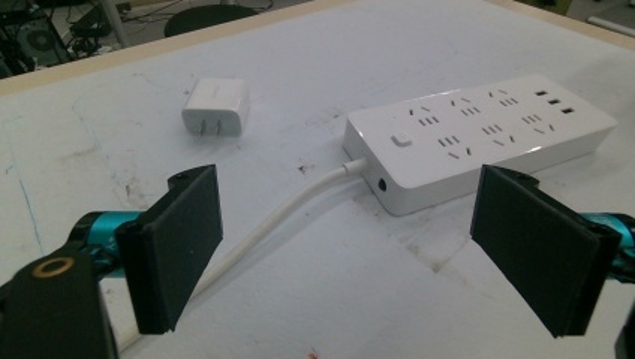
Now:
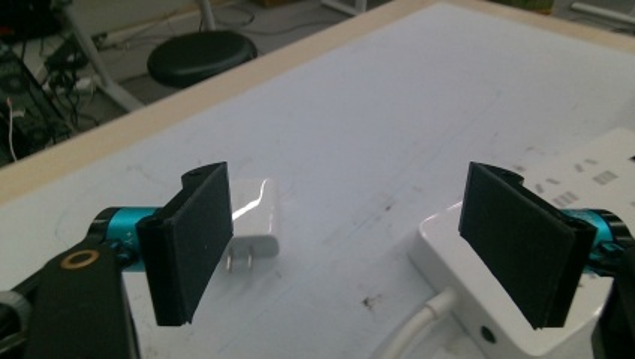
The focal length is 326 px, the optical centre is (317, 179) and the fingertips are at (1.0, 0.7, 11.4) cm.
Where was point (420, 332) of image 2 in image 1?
[334, 184]
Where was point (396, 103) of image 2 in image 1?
[364, 52]
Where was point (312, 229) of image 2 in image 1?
[272, 123]
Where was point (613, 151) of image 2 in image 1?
[524, 87]
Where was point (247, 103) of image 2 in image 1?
[239, 41]
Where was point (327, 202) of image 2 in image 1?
[288, 108]
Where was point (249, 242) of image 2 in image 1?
[217, 116]
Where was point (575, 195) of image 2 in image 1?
[479, 109]
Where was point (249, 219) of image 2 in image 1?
[220, 100]
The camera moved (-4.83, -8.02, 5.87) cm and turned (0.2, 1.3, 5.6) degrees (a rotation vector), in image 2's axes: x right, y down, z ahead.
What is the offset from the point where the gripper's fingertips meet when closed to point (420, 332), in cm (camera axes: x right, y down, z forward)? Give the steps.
In image 1: (334, 184)
Lens distortion: small
With the camera's turn undone = (334, 184) rotated by (-0.2, -1.3, -5.6) degrees = (327, 184)
Disparity in y = 184 − 332 = -148 px
Pixels from centre = 184 − 179 = 5 px
Depth = (focal length × move down − pixels from centre × move ahead) / disparity = (326 × (-8.02) − 5 × 5.87) / (-148) = (-2614.52 − 29.35) / (-148) = -2643.87 / (-148) = 17.9 cm
Right of the camera = (x − centre x) × depth / focal length = (420 − 317) × 17.9 / 326 = 5.7 cm
Down from the camera = (y − centre y) × depth / focal length = (332 − 179) × 17.9 / 326 = 8.4 cm
From the fingertips = (right, down, depth) − fingertips = (5.7, 8.4, 17.9) − (1.0, 0.7, 11.4) = (4.7, 7.7, 6.5) cm
Is that point where the fingertips would close? no
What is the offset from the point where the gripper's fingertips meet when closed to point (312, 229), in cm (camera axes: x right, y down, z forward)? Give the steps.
In image 1: (272, 123)
Lens distortion: small
With the camera's turn undone = (272, 123) rotated by (-0.2, -1.3, -5.6) degrees = (259, 129)
Disparity in y = 129 − 229 = -100 px
Pixels from centre = 129 − 179 = -50 px
Depth = (focal length × move down − pixels from centre × move ahead) / disparity = (326 × (-8.02) − (-50) × 5.87) / (-100) = (-2614.52 − (-293.5)) / (-100) = -2321.02 / (-100) = 23.2 cm
Right of the camera = (x − centre x) × depth / focal length = (312 − 317) × 23.2 / 326 = -0.4 cm
Down from the camera = (y − centre y) × depth / focal length = (229 − 179) × 23.2 / 326 = 3.6 cm
From the fingertips = (right, down, depth) − fingertips = (-0.4, 3.6, 23.2) − (1.0, 0.7, 11.4) = (-1.4, 2.9, 11.8) cm
Is that point where the fingertips would close? no
